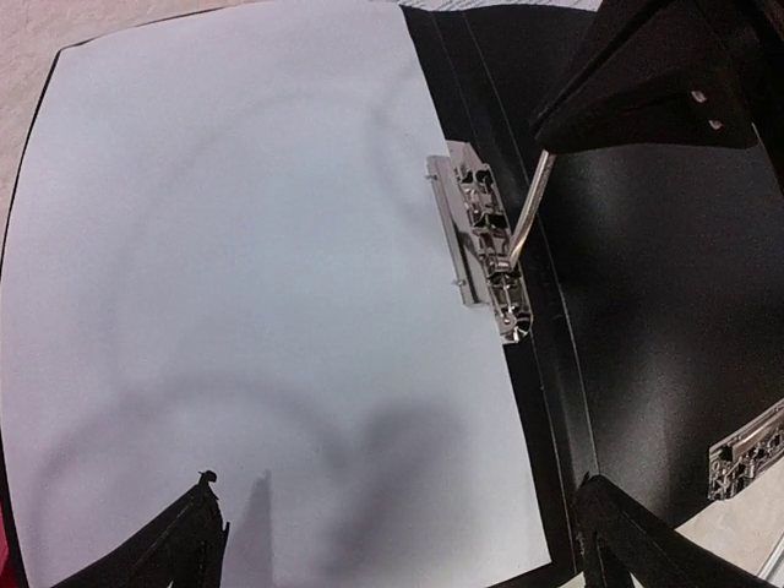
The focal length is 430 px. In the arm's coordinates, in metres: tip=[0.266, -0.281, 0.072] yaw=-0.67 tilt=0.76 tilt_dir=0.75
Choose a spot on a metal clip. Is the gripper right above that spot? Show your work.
Metal clip: at (469, 202)
Spot straight below the gripper: (374, 478)
Offset right in the image ≈ 0.042 m
Offset up in the image ≈ 0.114 m
Image right, in the arm's axes = (cos(yaw), sin(yaw)) = (cos(-0.67), sin(-0.67)) = (0.784, -0.621)
Image up, in the arm's axes = (-sin(yaw), cos(yaw)) = (0.621, 0.784)
Move = offset right * image right + offset up * image up = 0.042 * (0.784, -0.621) + 0.114 * (0.621, 0.784) = (0.104, 0.063) m
Target = tip + move = (0.266, -0.281) + (0.104, 0.063) = (0.370, -0.218) m
Length of the move = sqrt(0.104^2 + 0.063^2) = 0.122 m
Lined up (within 0.02 m)? 0.122 >= 0.02, so no
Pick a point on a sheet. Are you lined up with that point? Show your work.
Sheet: at (233, 305)
Spot straight below the gripper: (374, 478)
Offset right in the image ≈ -0.056 m
Offset up in the image ≈ 0.066 m
Image right, in the arm's axes = (cos(yaw), sin(yaw)) = (cos(-0.67), sin(-0.67)) = (0.784, -0.621)
Image up, in the arm's axes = (-sin(yaw), cos(yaw)) = (0.621, 0.784)
Move = offset right * image right + offset up * image up = -0.056 * (0.784, -0.621) + 0.066 * (0.621, 0.784) = (-0.003, 0.087) m
Target = tip + move = (0.266, -0.281) + (-0.003, 0.087) = (0.263, -0.194) m
Length of the move = sqrt((-0.003)^2 + 0.087^2) = 0.087 m
Lined up (within 0.02 m)? 0.087 >= 0.02, so no
